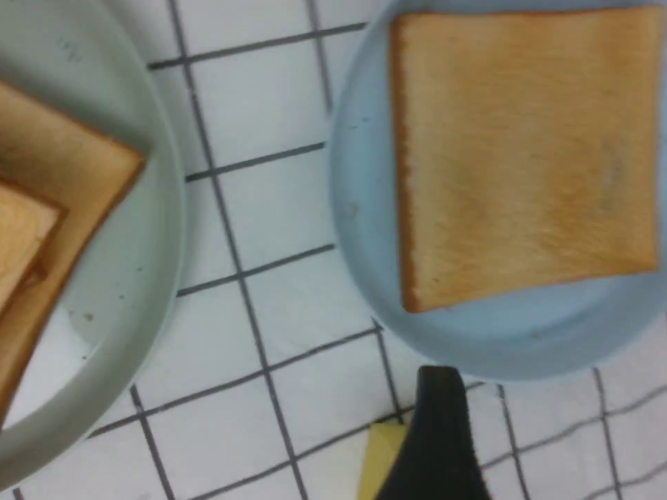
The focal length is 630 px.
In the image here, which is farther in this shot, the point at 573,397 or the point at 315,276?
the point at 573,397

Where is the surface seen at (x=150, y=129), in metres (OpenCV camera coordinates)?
(-0.062, -0.041, 0.217)

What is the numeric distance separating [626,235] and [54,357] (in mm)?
235

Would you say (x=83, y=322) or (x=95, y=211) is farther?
(x=83, y=322)

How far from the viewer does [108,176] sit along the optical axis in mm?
209

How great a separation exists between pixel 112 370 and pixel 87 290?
3.0cm

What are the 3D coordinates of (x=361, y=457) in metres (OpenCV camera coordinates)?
(0.012, 0.089, 0.267)

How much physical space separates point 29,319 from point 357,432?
0.134m

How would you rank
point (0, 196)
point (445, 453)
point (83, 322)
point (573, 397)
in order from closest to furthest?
point (445, 453) < point (0, 196) < point (83, 322) < point (573, 397)

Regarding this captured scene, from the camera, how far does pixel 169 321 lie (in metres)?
0.241

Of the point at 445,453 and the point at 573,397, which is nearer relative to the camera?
the point at 445,453

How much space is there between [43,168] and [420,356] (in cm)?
16.0

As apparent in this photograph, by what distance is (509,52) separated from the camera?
24.1 centimetres

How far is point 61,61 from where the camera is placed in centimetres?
21.2

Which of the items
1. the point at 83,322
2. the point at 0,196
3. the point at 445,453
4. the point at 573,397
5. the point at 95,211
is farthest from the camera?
the point at 573,397

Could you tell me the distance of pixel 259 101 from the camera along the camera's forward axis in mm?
237

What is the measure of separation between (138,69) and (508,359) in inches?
7.31

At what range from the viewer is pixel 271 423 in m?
0.256

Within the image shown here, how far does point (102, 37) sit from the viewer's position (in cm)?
20.8

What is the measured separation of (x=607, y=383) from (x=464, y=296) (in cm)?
10.1

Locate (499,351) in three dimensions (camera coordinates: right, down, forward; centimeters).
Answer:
(7.3, 4.5, 27.1)

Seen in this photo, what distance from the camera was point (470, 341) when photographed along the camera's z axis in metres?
0.269

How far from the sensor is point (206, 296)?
9.57 inches
